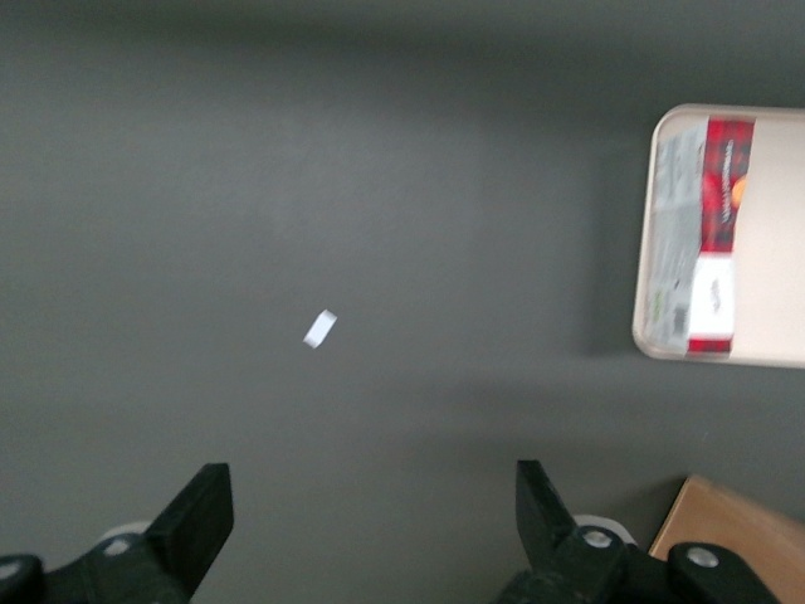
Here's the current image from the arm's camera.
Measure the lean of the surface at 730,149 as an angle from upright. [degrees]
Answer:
About 77°
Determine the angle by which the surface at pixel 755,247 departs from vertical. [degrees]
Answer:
About 90°
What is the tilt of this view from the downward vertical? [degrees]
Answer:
About 5°
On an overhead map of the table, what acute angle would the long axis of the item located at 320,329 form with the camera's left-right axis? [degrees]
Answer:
About 56°
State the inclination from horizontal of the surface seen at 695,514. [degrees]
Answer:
About 90°
